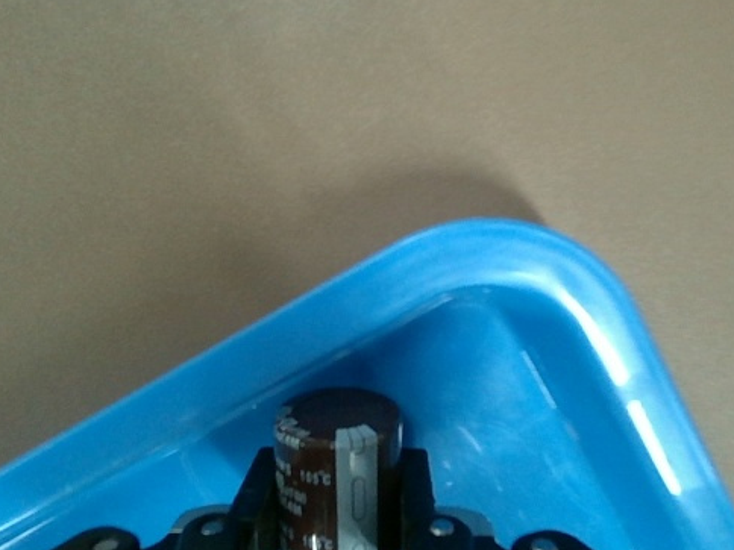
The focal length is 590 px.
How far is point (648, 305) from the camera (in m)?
0.156
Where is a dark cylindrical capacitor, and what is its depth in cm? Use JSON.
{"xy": [337, 435], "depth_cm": 12.6}
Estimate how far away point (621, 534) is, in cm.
17.0
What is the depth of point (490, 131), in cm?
14.5
